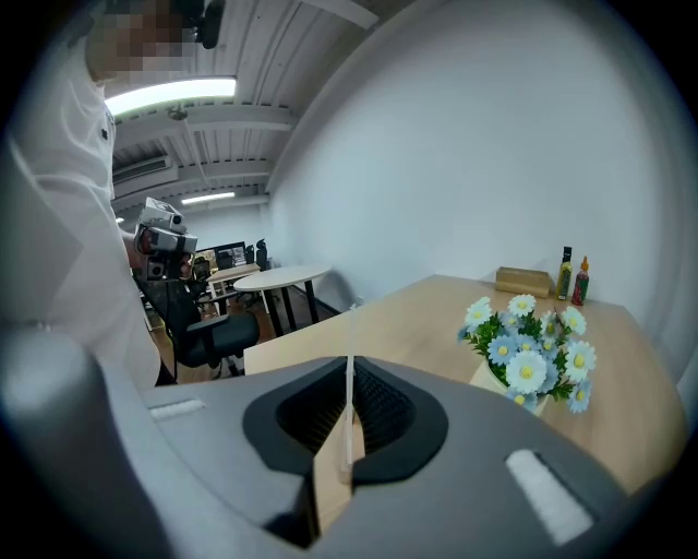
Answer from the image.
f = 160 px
Prompt: Estimate the distance between the camera and the spot at (337, 149). [meters] A rough figure will do.
Response: 1.4 meters

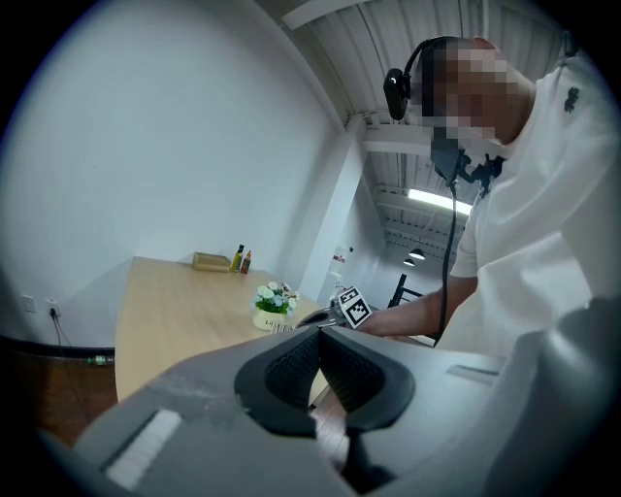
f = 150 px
Prompt: Estimate the distance between the camera and the spot at (429, 215). [meters] A rough figure will do.
Response: 2.5 meters

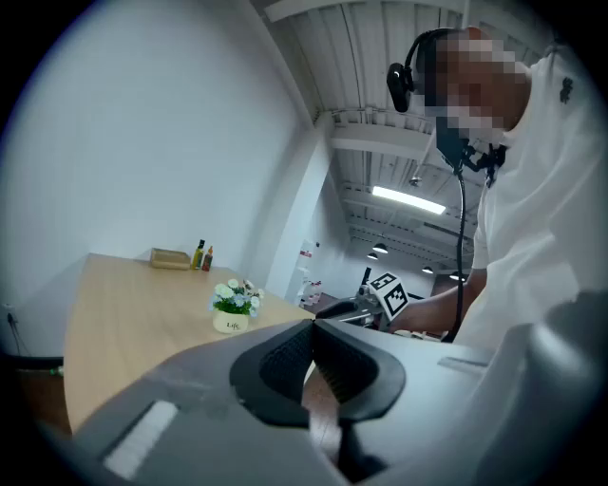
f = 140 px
Prompt: Estimate the distance between the camera and the spot at (220, 331). [meters] A rough figure will do.
Response: 0.4 meters

